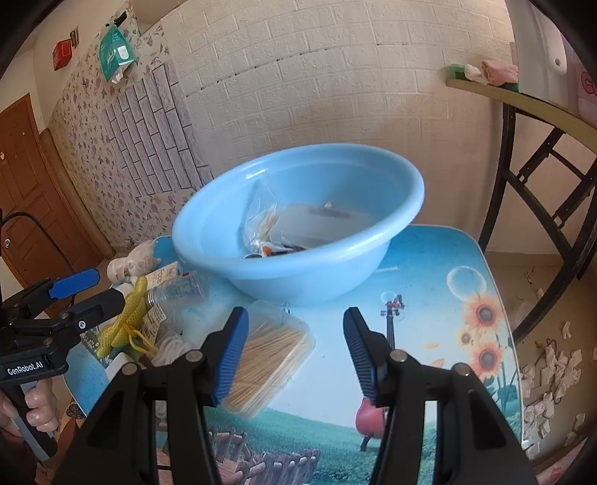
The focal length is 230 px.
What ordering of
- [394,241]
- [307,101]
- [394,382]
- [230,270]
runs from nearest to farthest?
1. [394,382]
2. [230,270]
3. [394,241]
4. [307,101]

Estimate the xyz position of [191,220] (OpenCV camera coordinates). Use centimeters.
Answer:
(-11.3, -3.4, 22.9)

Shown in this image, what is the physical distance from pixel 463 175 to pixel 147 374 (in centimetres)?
85.6

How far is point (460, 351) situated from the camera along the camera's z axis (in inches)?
5.53

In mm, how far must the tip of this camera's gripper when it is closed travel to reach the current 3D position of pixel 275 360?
64

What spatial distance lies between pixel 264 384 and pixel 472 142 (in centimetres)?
80.3

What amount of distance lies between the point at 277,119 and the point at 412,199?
654mm

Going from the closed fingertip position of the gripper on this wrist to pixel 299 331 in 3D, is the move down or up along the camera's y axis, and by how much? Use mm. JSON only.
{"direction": "down", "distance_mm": 34}

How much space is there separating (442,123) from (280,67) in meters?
0.515

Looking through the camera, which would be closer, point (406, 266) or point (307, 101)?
point (406, 266)

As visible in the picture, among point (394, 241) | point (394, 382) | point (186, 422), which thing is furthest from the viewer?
point (394, 241)

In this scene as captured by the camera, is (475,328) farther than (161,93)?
No

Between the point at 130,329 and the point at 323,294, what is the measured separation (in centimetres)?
20.3

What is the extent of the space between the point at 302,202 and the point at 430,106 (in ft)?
1.762

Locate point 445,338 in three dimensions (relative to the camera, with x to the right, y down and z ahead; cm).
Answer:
(12.7, 7.4, 15.4)

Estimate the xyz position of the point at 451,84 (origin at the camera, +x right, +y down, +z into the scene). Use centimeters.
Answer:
(41.9, -45.2, 38.1)

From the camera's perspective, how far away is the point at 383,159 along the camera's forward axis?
0.785 feet

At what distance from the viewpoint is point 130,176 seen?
998 mm

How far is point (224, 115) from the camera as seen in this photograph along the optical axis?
675 millimetres

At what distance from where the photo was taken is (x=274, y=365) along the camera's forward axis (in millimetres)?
164

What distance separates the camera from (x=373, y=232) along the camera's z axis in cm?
13.0

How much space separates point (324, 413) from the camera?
137 millimetres

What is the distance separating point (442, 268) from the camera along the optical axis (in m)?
0.211

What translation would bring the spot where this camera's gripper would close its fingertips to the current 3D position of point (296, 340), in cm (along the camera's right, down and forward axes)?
(-0.1, 3.6, 5.0)

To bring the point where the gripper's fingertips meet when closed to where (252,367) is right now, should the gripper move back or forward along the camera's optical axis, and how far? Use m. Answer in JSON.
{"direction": "forward", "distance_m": 0.036}

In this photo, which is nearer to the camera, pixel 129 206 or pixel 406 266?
pixel 406 266

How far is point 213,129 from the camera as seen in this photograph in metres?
0.723
